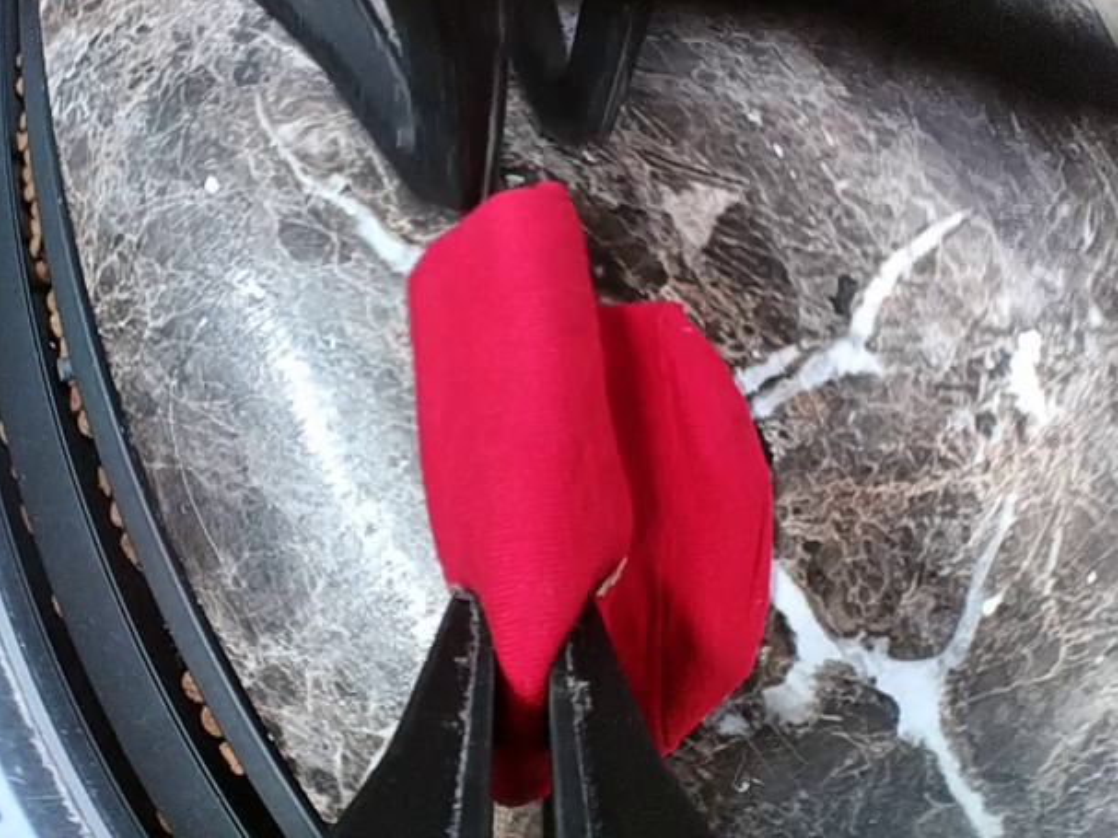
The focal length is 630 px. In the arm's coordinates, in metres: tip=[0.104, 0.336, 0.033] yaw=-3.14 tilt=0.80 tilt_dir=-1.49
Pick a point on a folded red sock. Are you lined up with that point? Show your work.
Folded red sock: pixel (566, 488)
Going straight down, the gripper lands at: (518, 622)
Gap right in the image ≈ 0.006 m
Gap up in the image ≈ 0.018 m
Image right, in the arm's axes = (cos(yaw), sin(yaw)) = (cos(-3.14), sin(-3.14)) = (-1.000, -0.002)
Image up, in the arm's axes = (-sin(yaw), cos(yaw)) = (0.002, -1.000)
Move = gap right · image right + gap up · image up = 0.006 · (-1.000, -0.002) + 0.018 · (0.002, -1.000) = (-0.006, -0.018) m
Goal = tip + move = (0.104, 0.336) + (-0.006, -0.018) = (0.098, 0.318) m
Length of the move = √((-0.006)² + (-0.018)²) = 0.019 m
Lined up (within 0.02 m)? 0.019 < 0.02, so yes
